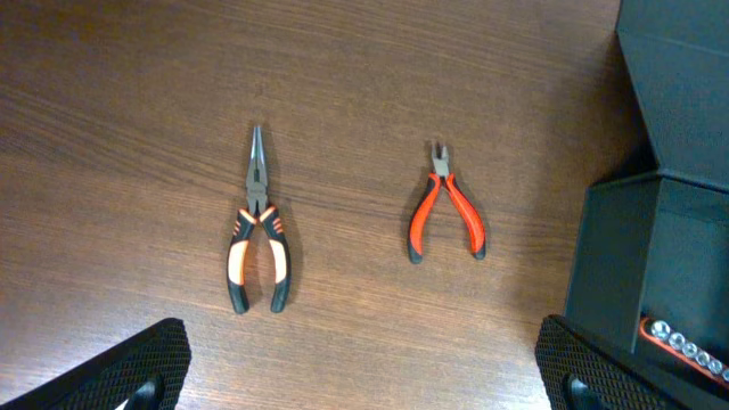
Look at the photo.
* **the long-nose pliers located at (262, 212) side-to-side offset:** Left 89 mm
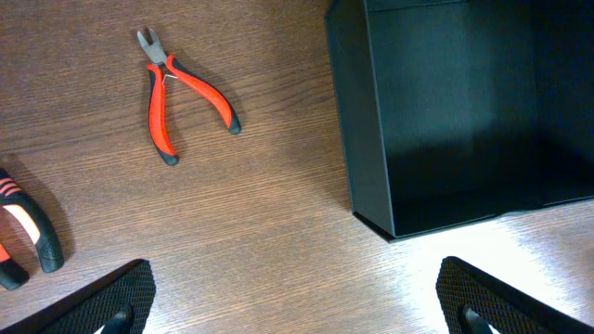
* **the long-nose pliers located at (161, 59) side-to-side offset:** Left 108 mm
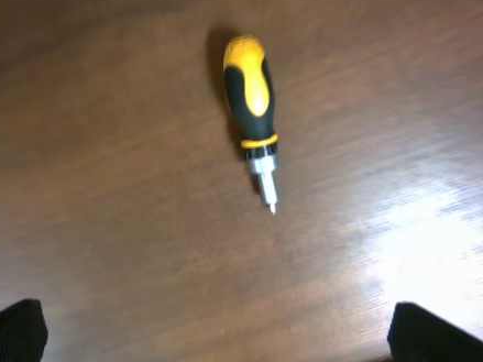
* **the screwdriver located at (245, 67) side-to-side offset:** Right 16 mm
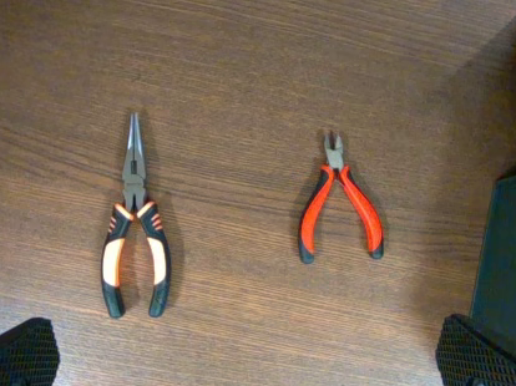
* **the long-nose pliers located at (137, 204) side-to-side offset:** Left 90 mm
